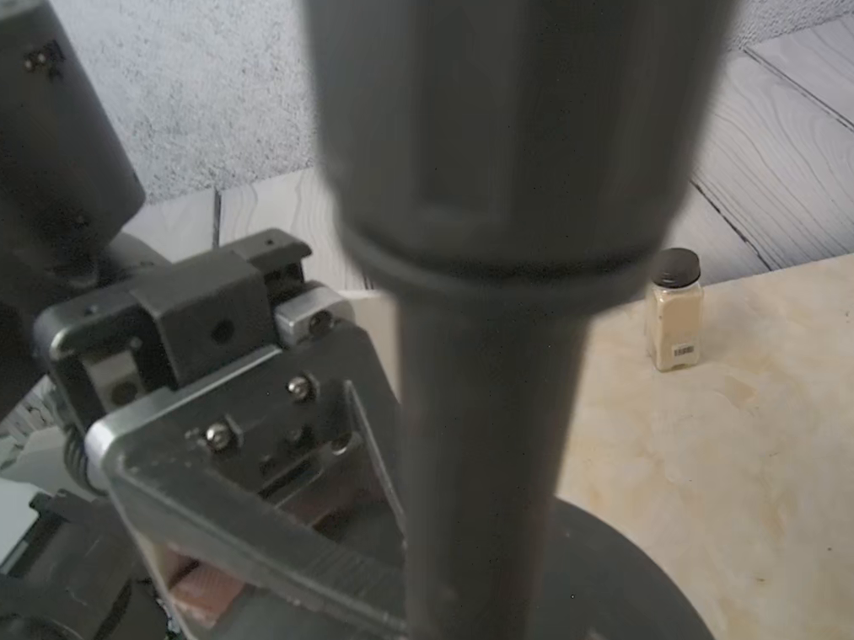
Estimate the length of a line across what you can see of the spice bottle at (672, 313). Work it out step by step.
True span ~ 11.0 cm
Edge pixels: (670, 368), (676, 247)
Apparent span = sqrt((676 - 670)**2 + (368 - 247)**2) = 121 px
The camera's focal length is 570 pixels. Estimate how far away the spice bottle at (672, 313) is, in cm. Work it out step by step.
Depth = focal length * true span / apparent span = 570 * 11.0 / 121 = 51.8 cm
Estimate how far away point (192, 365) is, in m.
0.135
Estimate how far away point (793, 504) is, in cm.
43.4
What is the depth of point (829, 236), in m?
0.647
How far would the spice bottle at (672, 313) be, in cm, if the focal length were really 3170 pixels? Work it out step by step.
Depth = focal length * true span / apparent span = 3170 * 11.0 / 121 = 288.2 cm
